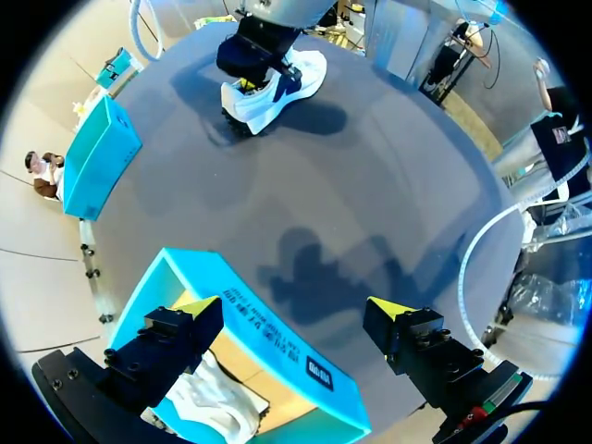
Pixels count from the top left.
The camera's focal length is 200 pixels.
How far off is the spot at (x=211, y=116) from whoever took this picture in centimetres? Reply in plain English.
About 38.7 cm.

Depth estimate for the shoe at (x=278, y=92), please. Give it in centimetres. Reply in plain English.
It's about 31.0 cm away.

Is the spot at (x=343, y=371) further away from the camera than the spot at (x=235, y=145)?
no

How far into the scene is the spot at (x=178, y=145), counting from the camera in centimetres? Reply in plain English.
It's about 38.2 cm away.

